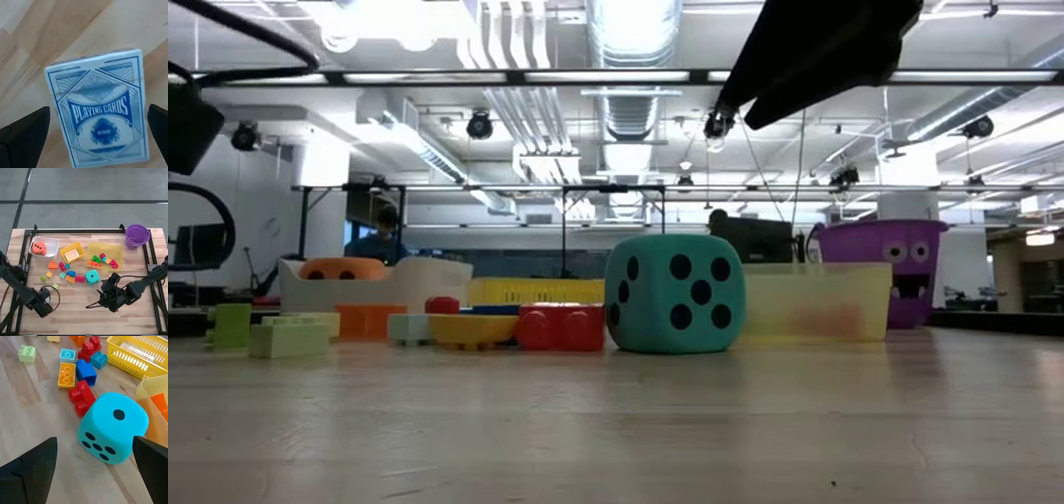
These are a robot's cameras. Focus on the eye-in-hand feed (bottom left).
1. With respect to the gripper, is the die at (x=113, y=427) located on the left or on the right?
It's right for the die at (x=113, y=427).
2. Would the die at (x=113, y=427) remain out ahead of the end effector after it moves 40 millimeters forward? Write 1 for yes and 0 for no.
1
